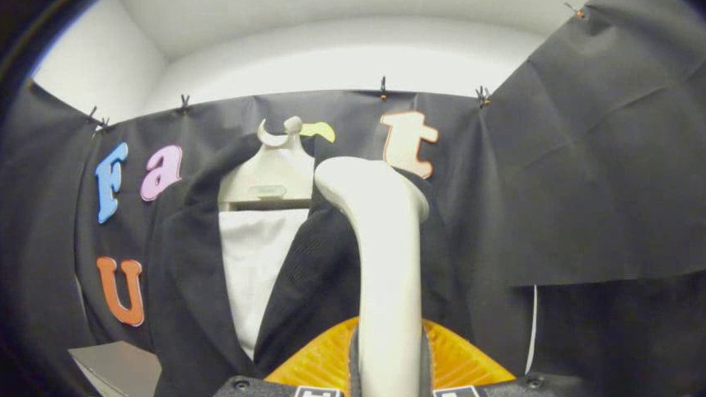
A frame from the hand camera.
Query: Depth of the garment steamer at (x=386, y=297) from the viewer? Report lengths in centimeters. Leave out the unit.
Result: 10.6
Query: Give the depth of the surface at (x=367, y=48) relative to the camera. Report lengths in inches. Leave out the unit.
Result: 41.7
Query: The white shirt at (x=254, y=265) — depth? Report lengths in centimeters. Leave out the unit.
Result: 25.7
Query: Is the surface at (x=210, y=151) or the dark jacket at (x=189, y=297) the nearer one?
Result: dark jacket at (x=189, y=297)
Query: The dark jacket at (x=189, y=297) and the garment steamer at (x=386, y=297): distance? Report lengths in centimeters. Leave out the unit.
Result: 21.8
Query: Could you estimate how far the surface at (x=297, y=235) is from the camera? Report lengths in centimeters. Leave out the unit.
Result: 24.7
